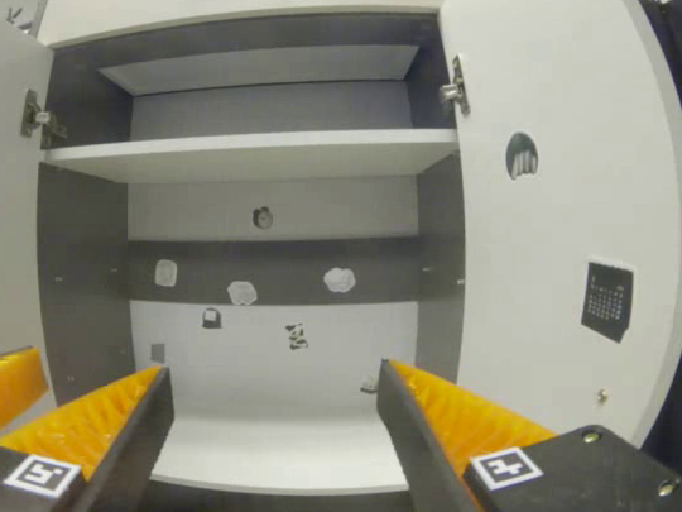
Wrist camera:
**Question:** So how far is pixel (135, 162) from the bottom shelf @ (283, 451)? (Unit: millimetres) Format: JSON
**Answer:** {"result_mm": 500}

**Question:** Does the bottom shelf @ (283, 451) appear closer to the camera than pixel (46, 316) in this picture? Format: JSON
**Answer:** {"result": false}

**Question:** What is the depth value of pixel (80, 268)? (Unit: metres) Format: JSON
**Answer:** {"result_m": 0.47}

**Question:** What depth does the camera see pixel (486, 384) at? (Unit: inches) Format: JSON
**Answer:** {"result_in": 13}

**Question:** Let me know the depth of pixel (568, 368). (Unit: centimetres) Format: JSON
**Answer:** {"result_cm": 21}

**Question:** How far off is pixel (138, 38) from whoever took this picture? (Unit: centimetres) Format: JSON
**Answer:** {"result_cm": 33}

